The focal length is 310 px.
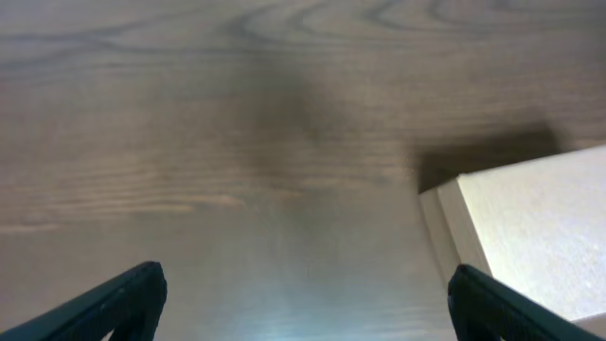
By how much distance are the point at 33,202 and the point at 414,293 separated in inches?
18.48

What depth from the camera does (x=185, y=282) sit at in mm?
350

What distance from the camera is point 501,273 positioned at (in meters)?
0.254

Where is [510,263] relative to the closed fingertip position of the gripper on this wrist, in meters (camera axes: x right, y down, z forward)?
(0.174, 0.044, 0.161)

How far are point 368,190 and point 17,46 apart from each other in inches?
20.62

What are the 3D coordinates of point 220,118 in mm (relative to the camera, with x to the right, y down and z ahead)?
(-112, -69, 403)

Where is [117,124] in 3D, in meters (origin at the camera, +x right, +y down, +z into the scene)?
(-0.246, -0.061, 0.400)

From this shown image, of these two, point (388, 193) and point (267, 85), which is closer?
point (388, 193)

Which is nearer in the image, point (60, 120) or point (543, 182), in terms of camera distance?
point (543, 182)

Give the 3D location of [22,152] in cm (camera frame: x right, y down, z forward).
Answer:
(-36.2, -2.3, 38.9)

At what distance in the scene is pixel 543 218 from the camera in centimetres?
27.2

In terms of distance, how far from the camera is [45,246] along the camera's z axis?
1.178 ft

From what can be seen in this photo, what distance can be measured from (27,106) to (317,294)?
1.472 feet

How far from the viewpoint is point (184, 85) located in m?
0.415

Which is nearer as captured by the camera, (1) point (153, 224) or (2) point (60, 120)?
(1) point (153, 224)

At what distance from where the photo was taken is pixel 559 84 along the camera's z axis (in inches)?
16.62

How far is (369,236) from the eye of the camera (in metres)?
0.367

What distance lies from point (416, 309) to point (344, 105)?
0.861ft

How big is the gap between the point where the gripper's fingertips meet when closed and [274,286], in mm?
275

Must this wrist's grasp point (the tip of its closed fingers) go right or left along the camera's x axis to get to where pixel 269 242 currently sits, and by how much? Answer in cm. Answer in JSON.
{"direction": "left", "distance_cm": 4.2}

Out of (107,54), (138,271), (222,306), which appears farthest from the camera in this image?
(107,54)

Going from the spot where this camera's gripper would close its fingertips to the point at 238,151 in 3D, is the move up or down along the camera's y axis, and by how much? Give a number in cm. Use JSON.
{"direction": "up", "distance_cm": 5.9}

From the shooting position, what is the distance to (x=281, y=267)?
1.168 ft

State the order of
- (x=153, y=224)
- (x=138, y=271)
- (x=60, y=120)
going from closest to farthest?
(x=138, y=271) < (x=153, y=224) < (x=60, y=120)

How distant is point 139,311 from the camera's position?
0.282ft

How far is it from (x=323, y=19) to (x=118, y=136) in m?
0.324

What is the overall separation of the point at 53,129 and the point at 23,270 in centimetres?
17.5
